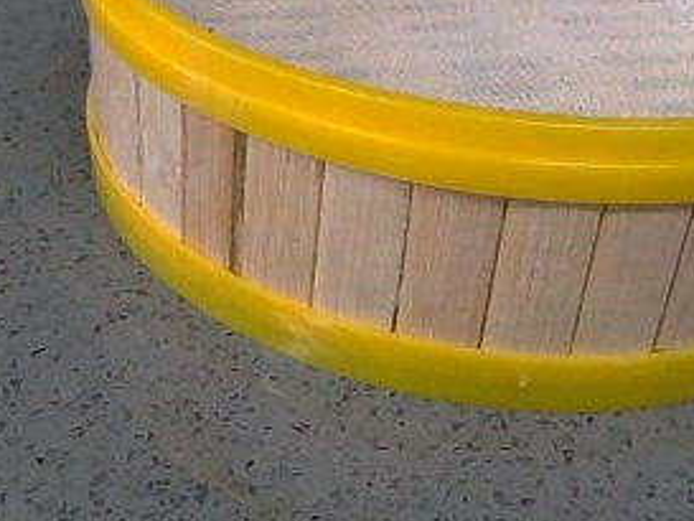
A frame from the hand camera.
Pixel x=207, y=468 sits 19.5 centimeters from the camera.
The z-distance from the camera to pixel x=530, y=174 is 18.2 centimeters.
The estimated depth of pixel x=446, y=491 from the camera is 19.6 centimeters.
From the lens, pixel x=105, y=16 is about 21.9 centimeters away.
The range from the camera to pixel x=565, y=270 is 19.6 centimeters.
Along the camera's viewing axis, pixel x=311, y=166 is 19.3 centimeters out.
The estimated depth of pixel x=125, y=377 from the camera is 21.3 centimeters.
